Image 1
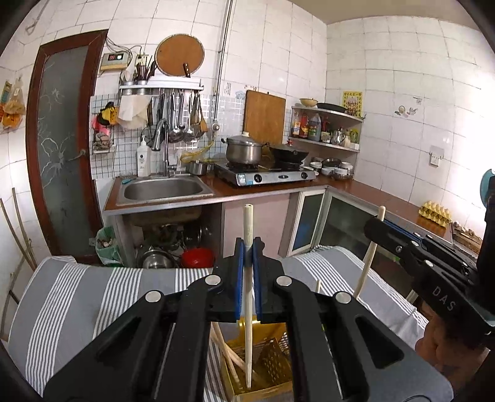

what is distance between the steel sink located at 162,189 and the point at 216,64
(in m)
1.04 meters.
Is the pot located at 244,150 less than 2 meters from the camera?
Yes.
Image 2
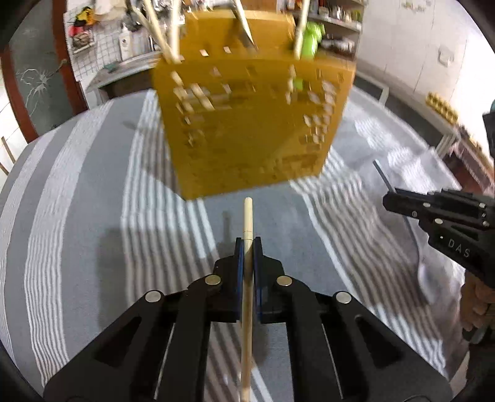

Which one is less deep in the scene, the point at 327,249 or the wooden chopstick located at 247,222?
The wooden chopstick located at 247,222.
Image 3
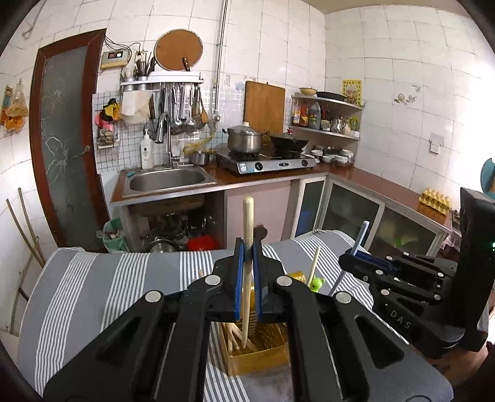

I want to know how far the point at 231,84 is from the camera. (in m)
1.37 meters.
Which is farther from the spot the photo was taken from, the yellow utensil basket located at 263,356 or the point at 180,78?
The point at 180,78.
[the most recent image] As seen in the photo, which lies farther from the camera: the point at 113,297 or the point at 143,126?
The point at 143,126.
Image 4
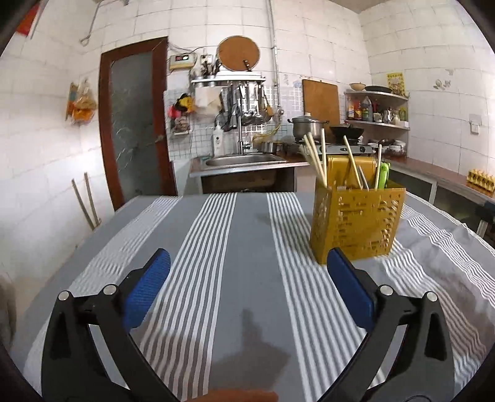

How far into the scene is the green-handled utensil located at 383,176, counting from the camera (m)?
0.29 meters.
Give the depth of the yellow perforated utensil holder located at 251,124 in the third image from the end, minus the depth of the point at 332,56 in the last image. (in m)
-1.35 meters.
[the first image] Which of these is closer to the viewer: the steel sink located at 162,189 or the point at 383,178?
The steel sink located at 162,189.
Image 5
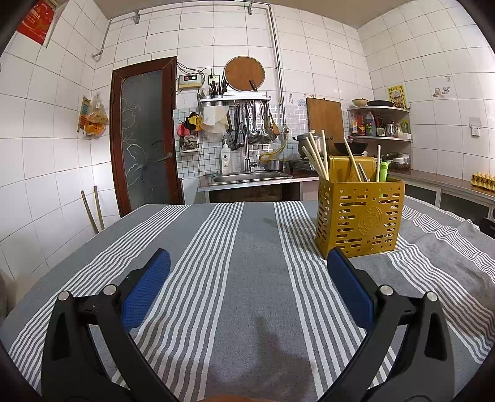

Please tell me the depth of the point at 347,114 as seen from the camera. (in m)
1.76 meters.
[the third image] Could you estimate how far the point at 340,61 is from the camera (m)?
1.58 meters.
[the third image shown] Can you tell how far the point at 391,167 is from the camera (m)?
1.42 meters.
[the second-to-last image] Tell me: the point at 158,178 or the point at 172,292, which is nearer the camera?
The point at 172,292.
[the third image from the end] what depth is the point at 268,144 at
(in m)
1.67 meters.
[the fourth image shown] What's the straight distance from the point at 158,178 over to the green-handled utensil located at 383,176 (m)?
1.59 meters.
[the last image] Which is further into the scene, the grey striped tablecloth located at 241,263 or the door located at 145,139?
The door.
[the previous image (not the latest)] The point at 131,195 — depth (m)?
1.50 meters.
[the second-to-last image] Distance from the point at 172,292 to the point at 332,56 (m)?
2.31 meters.
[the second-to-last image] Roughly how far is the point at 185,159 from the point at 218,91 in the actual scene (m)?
0.62 meters.
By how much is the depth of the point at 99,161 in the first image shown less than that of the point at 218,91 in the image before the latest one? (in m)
0.25 meters.
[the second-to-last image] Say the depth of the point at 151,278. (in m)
0.08 meters.
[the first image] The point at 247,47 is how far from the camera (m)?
1.28 meters.
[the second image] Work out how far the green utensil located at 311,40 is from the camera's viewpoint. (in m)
0.14 meters.
